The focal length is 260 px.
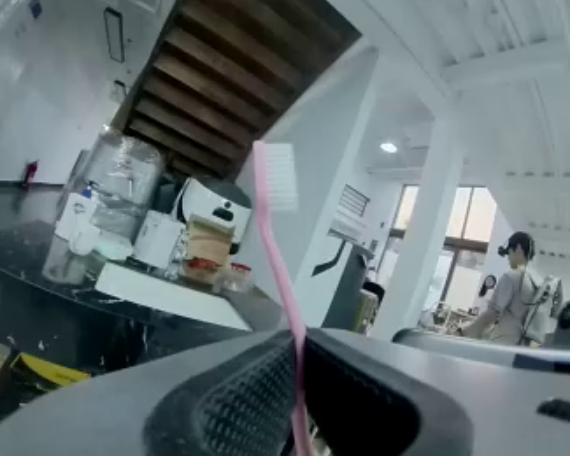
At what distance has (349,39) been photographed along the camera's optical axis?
1707 millimetres

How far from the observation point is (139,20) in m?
2.468

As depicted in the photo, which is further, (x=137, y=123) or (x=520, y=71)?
(x=137, y=123)

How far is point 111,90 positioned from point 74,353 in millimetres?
5289

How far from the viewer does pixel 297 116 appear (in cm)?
224.7

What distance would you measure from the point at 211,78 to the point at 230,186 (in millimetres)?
1067

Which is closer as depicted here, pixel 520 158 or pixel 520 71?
pixel 520 71

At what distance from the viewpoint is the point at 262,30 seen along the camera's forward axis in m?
1.748

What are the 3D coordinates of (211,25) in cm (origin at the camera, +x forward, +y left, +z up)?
(165.9, 58.1, 152.8)

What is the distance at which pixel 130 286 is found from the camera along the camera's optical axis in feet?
2.119

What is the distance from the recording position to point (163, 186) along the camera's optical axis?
250.5 centimetres

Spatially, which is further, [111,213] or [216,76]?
[216,76]

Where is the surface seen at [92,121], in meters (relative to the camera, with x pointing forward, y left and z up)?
(4.025, 3.537, 1.866)

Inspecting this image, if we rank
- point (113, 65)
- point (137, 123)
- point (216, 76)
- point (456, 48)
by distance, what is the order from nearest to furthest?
point (456, 48)
point (216, 76)
point (137, 123)
point (113, 65)

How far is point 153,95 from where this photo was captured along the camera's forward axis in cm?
231.6

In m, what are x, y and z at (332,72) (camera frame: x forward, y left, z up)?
(1.995, -0.392, 1.313)

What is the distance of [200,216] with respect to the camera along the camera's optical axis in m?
1.831

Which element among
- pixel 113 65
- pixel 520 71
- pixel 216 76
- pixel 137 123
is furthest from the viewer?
pixel 113 65

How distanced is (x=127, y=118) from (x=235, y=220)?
1.617 metres

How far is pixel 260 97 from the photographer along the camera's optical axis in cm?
217.8

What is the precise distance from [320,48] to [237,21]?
2.285 ft

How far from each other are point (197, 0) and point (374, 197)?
3829mm

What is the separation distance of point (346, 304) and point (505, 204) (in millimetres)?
3055
